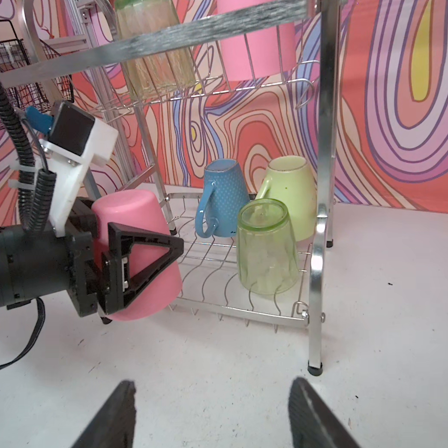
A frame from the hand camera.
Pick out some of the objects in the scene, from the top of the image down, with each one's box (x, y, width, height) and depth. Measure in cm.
- yellow-green mug: [256, 156, 61, 85], 39.6 cm
- blue mug: [195, 159, 55, 79], 44.4 cm
- green glass cup: [237, 198, 63, 97], 33.5 cm

